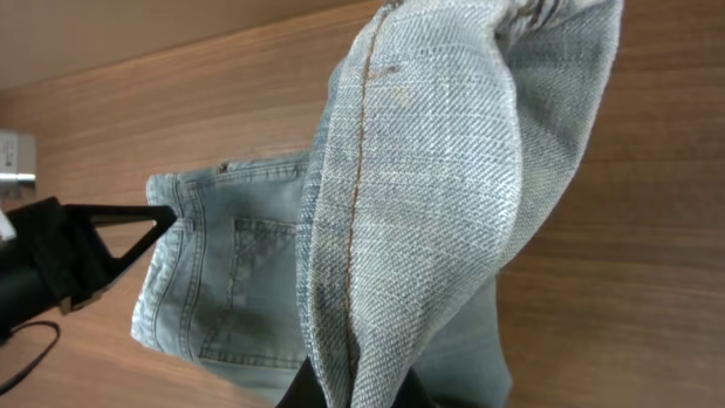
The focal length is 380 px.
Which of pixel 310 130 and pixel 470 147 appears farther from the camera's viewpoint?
pixel 310 130

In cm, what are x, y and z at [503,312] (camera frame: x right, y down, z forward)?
(10.1, 7.8, 27.3)

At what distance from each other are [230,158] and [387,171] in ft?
1.14

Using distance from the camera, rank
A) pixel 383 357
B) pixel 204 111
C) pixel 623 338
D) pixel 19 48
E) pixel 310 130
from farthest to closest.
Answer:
pixel 19 48 > pixel 204 111 > pixel 310 130 > pixel 623 338 > pixel 383 357

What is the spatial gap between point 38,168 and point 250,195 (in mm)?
427

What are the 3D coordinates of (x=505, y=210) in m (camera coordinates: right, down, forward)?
(0.031, 0.001, 0.082)

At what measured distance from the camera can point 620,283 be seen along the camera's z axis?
0.25m

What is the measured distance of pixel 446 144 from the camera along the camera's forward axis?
84 millimetres

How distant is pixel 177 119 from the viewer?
0.44 m

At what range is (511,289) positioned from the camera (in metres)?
0.27

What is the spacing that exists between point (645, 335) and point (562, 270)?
60 millimetres

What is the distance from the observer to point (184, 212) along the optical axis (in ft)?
1.18

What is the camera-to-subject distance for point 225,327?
33.0 cm

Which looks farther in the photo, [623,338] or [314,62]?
[314,62]

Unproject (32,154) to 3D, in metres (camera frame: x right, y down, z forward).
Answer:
(-0.238, -0.036, 0.271)

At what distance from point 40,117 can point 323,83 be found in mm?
491

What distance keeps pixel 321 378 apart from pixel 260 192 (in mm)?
293

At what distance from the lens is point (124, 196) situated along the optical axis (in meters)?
0.46

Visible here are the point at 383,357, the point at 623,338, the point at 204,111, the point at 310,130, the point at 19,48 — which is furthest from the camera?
the point at 19,48

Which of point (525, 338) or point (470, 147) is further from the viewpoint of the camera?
point (525, 338)

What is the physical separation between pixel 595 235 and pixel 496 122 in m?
0.22

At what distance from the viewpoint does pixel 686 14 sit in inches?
9.86

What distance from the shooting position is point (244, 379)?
31.5 cm
